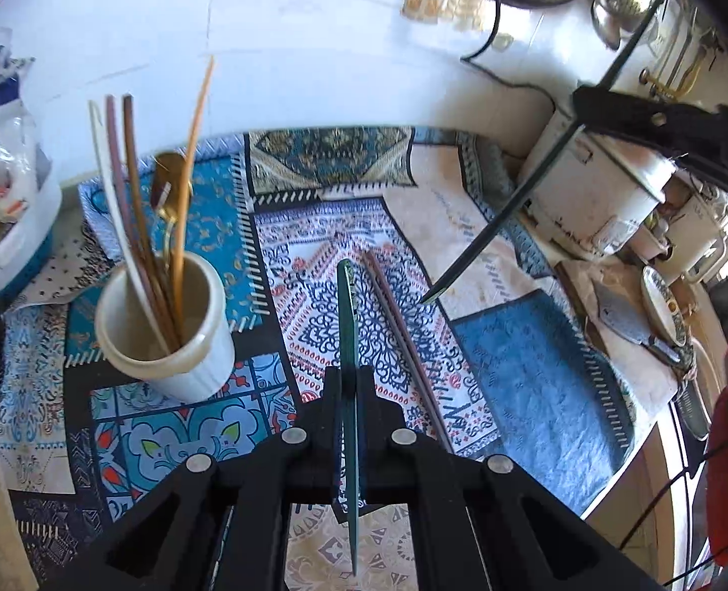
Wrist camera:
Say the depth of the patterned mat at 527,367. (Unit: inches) 12.4 inches
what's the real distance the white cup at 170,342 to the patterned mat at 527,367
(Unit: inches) 14.0 inches
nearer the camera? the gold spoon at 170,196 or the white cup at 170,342 the gold spoon
